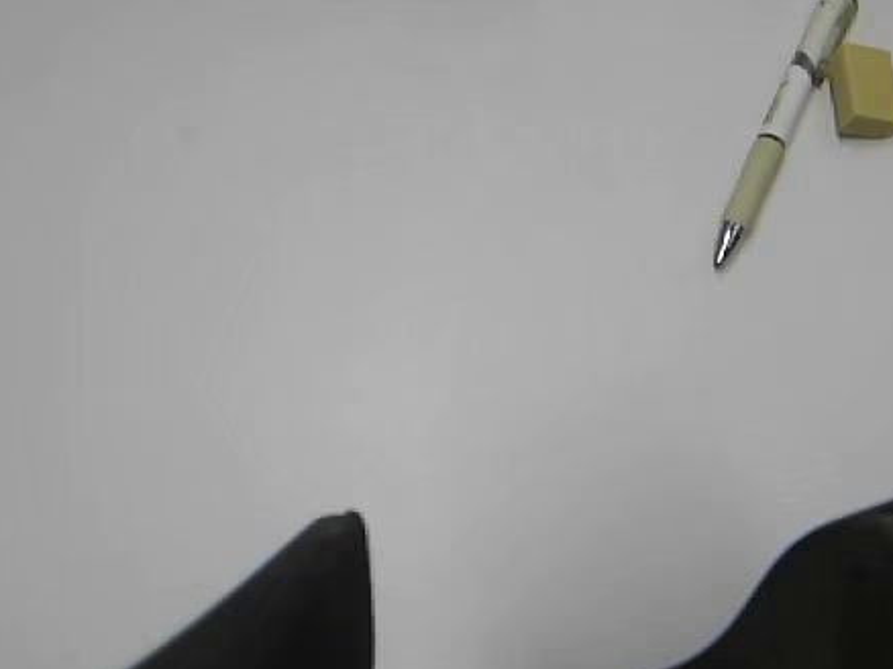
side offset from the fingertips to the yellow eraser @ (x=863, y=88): 0.098 m right
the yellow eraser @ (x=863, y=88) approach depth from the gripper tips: 0.274 m
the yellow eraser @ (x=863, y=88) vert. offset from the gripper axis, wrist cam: 0.023 m up
